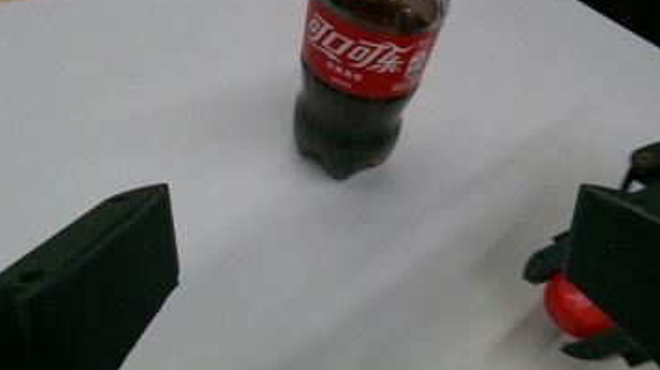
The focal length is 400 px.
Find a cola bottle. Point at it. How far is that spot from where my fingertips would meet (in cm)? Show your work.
Where the fingertips would meet: pixel (380, 217), depth ~ 11.2 cm
Cola bottle: pixel (378, 12), depth ~ 15.7 cm
Ahead = object depth - fingertip depth = 15.7 - 11.2 = 4.5 cm
Right of the fingertips ~ 0.3 cm
Down from the fingertips ~ -7.8 cm
Straight-line distance = sqrt(ahead**2 + right**2 + down**2) = sqrt(4.5**2 + 0.3**2 + (-7.8)**2) = 9.0 cm
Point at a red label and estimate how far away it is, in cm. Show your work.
Location: (366, 61)
Opposite edges: (305, 38), (421, 68)
Size in the image = sqrt((421 - 305)**2 + (68 - 38)**2) = 120 px
True size ~ 5.4 cm
Distance = focal length * true size / size in the image = 400 * 5.4 / 120 = 18.0 cm
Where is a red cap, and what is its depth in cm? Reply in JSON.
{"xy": [579, 319], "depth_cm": 16.4}
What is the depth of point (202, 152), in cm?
22.6
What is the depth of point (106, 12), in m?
0.285
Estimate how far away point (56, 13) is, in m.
0.274
